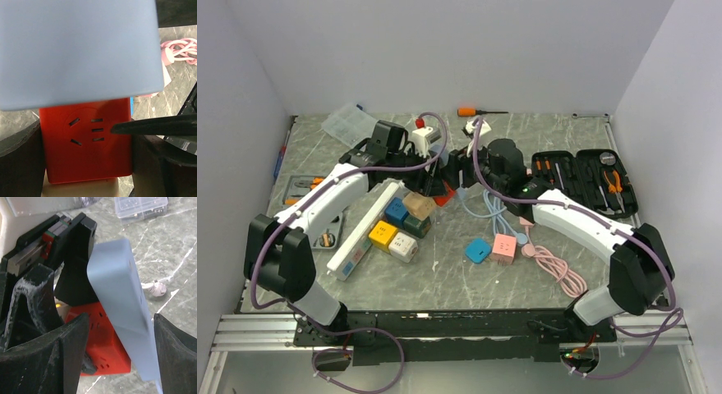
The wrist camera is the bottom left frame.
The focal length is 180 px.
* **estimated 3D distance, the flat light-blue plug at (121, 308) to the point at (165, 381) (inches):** 2.1
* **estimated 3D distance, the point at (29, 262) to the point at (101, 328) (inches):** 3.3
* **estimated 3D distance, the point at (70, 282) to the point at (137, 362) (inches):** 4.1
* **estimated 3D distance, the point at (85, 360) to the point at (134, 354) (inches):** 1.7
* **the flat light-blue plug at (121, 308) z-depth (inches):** 4.9
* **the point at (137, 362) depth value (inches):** 6.5
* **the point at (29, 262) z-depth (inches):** 4.6
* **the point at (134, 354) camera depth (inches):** 6.2
